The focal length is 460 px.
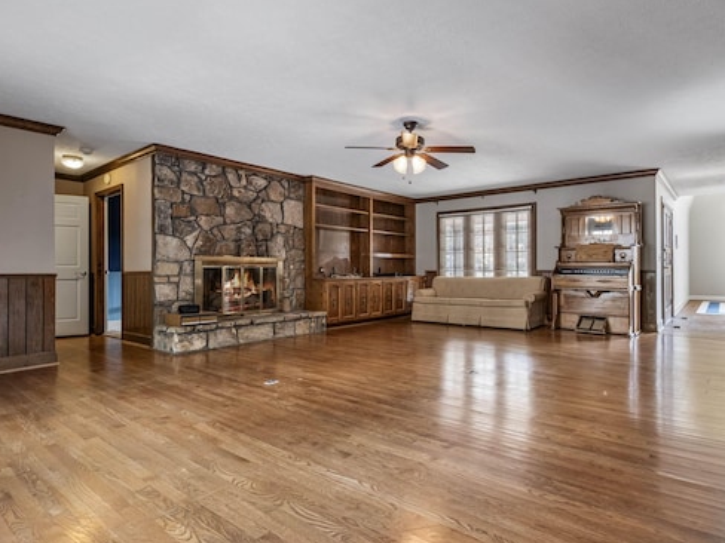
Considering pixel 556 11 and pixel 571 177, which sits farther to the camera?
pixel 571 177

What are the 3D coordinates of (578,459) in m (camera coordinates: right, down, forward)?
(1.13, 0.98, 2.27)

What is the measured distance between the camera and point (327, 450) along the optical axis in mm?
2551

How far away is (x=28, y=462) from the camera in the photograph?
255cm

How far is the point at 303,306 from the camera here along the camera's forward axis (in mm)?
7939

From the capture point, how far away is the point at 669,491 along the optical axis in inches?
74.4

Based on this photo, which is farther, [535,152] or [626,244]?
[626,244]

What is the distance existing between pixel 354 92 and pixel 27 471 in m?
3.40

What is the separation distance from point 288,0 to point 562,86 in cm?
236

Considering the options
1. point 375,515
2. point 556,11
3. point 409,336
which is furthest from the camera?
point 409,336

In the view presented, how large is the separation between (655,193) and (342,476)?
7.01 m

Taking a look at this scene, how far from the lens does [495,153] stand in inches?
236

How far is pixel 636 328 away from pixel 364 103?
5370 millimetres

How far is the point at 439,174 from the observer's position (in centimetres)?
737

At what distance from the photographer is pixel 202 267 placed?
252 inches

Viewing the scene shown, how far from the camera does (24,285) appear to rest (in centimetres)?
512

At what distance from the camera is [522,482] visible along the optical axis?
2054 millimetres

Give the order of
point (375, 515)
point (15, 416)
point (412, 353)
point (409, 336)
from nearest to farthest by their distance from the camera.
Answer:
1. point (375, 515)
2. point (15, 416)
3. point (412, 353)
4. point (409, 336)

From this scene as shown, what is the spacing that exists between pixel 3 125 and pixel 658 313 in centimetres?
890

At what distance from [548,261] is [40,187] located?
7.42m

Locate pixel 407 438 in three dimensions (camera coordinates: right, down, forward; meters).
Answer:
(0.27, 0.99, 2.67)

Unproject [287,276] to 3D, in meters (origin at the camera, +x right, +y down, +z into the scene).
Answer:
(-1.20, 0.09, 7.62)

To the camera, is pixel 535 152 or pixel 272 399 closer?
pixel 272 399
